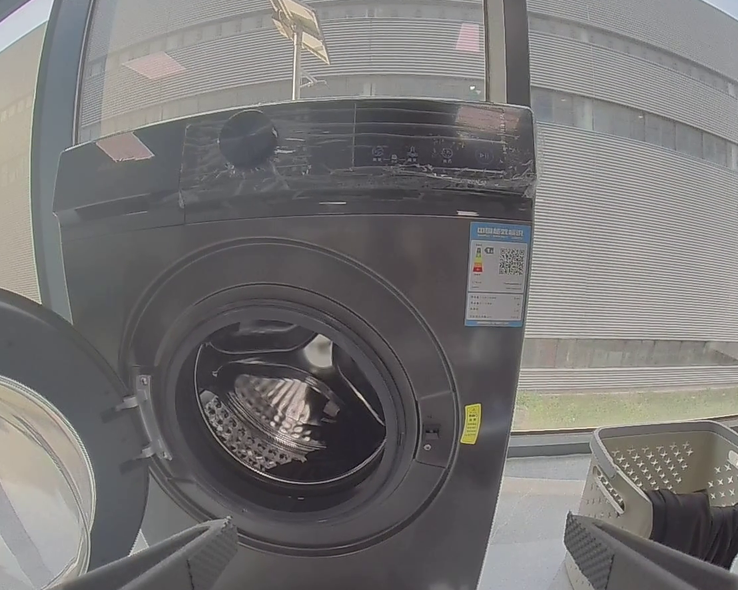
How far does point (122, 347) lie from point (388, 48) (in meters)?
1.02

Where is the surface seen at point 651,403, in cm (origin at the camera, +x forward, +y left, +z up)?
(103.4, -108.8, -38.3)

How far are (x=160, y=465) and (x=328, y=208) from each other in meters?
0.44

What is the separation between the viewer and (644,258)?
0.96 metres

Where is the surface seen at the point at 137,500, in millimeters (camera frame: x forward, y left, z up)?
(371, 325, -268)

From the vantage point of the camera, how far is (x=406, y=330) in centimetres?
37.4

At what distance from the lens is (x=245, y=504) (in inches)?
17.00

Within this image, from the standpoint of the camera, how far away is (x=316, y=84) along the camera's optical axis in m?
0.96

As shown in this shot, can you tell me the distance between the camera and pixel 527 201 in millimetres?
340

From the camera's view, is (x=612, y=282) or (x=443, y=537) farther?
(x=612, y=282)

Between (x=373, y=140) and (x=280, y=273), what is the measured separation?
0.553ft

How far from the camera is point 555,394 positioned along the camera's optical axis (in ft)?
3.46

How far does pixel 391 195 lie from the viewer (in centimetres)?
34.4

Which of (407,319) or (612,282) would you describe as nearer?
(407,319)

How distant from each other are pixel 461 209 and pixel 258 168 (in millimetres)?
209

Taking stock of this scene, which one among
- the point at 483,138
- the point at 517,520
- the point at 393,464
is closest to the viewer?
the point at 483,138

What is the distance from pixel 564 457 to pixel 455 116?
3.763 feet

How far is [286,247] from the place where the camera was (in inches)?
14.38

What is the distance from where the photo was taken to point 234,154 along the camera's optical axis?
0.34 m

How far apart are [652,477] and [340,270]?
82.0 centimetres

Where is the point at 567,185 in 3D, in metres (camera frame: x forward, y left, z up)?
(0.942, -0.591, 0.348)

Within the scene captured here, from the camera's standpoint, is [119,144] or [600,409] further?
[600,409]

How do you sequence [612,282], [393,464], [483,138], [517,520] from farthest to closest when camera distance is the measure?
[612,282] > [517,520] > [393,464] > [483,138]
